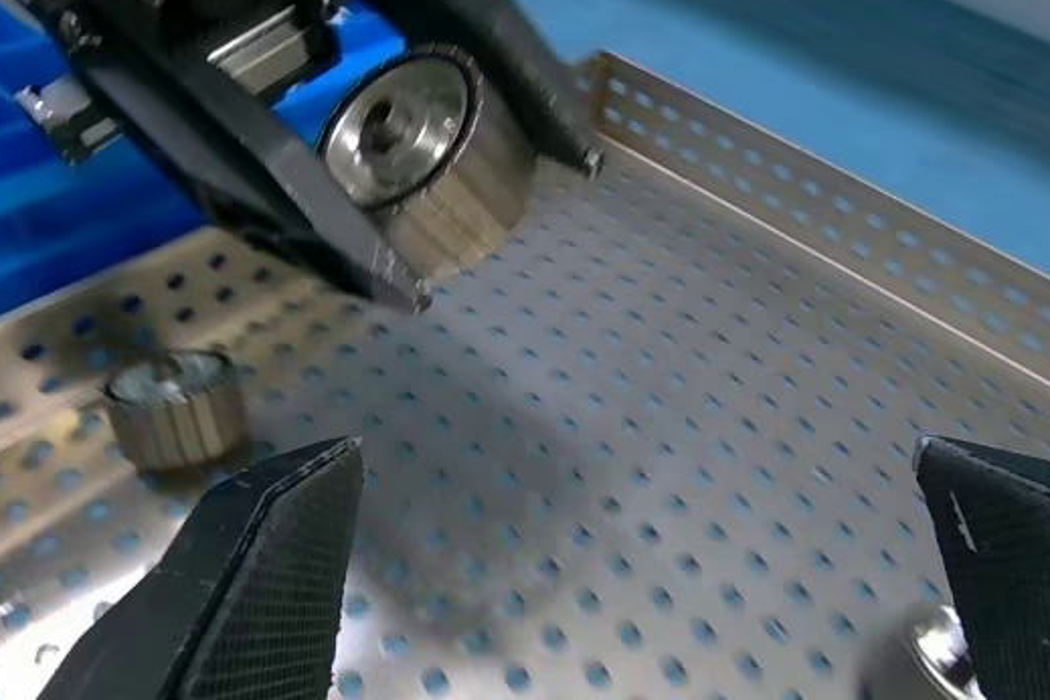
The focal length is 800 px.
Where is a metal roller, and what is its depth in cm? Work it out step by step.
Pixel: (423, 144)
Edges: (369, 78), (504, 239)
Apparent span = √((504 - 369)² + (239 - 78)²) = 210 px
Actual span ≈ 3.6 cm
Depth = focal length · actual span / apparent span = 800 · 3.6 / 210 = 13.7 cm
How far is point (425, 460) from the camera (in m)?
0.25
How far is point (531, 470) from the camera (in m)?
0.26
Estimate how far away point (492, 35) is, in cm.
14.6
